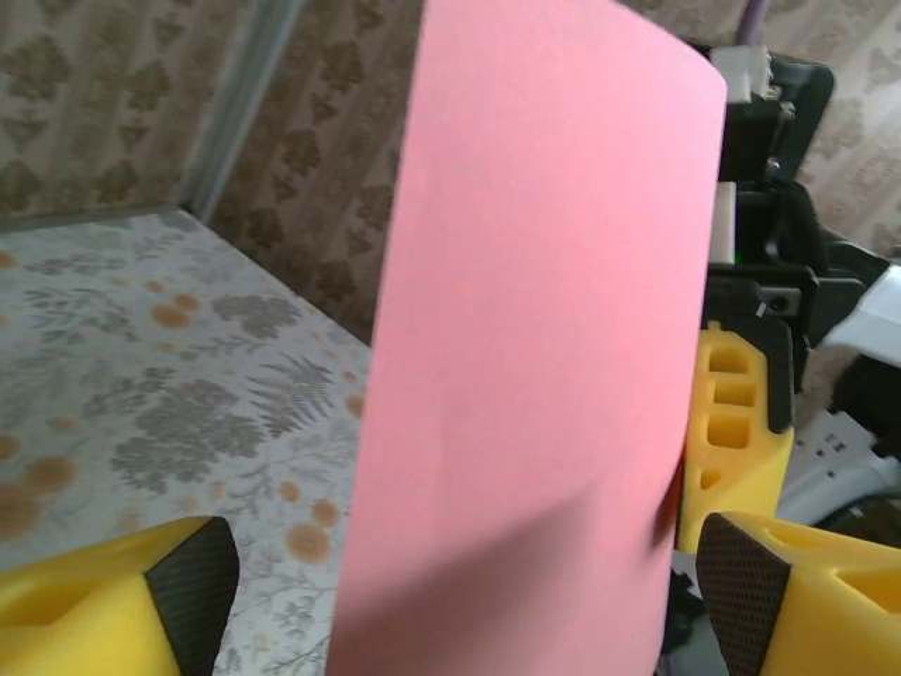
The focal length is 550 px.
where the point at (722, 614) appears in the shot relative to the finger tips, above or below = below
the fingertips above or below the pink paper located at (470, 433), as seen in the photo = below
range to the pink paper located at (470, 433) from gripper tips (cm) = 1.9
